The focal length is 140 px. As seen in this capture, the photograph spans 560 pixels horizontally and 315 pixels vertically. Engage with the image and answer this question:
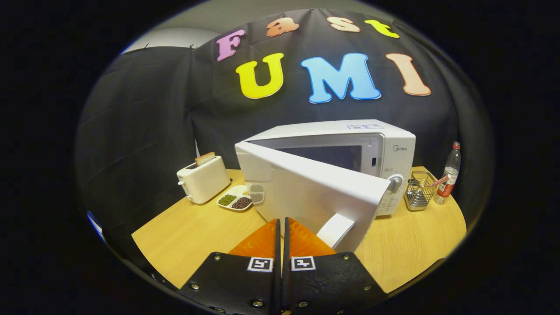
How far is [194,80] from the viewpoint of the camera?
0.708 meters

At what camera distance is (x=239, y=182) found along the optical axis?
0.663 m

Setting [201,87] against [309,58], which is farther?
[201,87]

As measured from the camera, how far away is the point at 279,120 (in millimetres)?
720

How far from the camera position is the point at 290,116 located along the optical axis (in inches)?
27.39

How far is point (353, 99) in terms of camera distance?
544mm

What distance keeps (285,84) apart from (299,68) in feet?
0.420

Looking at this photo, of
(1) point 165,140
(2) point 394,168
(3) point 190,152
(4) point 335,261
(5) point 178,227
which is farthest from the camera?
(3) point 190,152

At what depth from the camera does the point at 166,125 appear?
0.655 m

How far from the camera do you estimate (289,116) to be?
697mm

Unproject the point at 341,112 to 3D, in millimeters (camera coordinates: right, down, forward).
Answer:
(271, -275, 597)

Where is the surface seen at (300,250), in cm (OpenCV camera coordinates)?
(1.2, 7.1, 8.4)

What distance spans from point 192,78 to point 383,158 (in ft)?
3.949

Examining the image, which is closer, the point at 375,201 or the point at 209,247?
the point at 375,201

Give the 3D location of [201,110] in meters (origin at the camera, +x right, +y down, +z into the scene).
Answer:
(-0.561, -0.410, 0.793)

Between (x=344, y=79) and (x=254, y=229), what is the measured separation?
2.527 ft

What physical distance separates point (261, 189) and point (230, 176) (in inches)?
21.21

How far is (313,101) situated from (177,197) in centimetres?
106.1

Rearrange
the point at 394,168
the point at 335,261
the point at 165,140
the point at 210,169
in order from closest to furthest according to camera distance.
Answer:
1. the point at 335,261
2. the point at 394,168
3. the point at 210,169
4. the point at 165,140

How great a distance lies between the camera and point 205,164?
50.1 centimetres

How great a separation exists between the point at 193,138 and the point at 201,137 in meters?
0.078

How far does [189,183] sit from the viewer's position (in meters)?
0.444

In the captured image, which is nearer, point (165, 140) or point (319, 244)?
point (319, 244)
